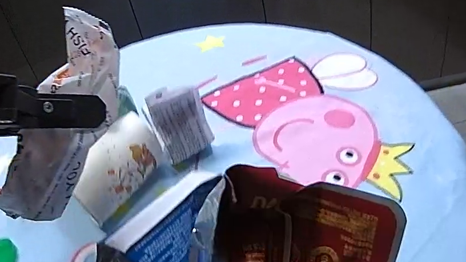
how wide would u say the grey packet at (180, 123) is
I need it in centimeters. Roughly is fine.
4 centimeters
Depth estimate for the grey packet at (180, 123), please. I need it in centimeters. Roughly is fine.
29 centimeters
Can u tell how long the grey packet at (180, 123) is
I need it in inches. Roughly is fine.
3 inches
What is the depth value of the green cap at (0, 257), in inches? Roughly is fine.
11 inches
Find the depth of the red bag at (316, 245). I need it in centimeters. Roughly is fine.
13 centimeters
